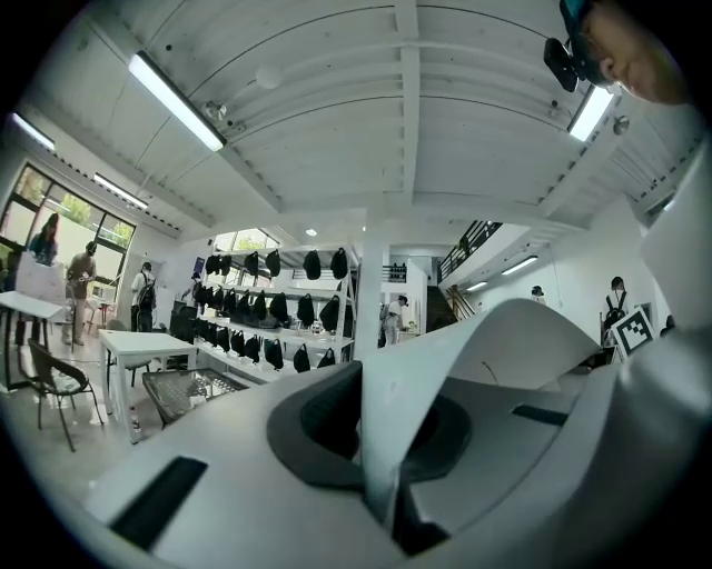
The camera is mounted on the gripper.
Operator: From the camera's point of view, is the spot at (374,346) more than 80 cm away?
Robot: Yes.
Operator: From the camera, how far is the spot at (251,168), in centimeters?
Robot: 167.2
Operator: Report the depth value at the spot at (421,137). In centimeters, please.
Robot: 123.1
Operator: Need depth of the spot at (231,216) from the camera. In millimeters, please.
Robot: 2681
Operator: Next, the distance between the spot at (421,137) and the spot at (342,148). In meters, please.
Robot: 0.791
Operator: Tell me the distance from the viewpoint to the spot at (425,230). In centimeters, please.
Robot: 740.3
